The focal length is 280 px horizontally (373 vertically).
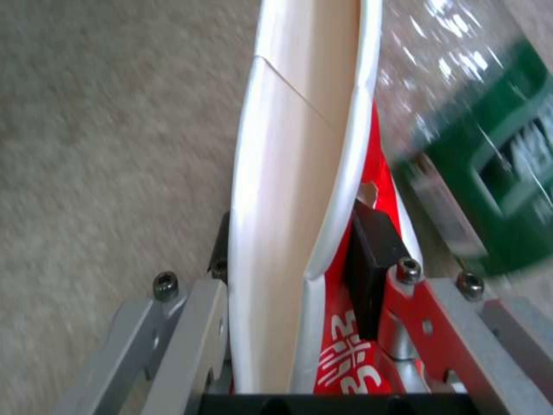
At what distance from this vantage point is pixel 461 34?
7.69 inches

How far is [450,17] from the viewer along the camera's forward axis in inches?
7.75

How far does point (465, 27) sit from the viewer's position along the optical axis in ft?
0.645
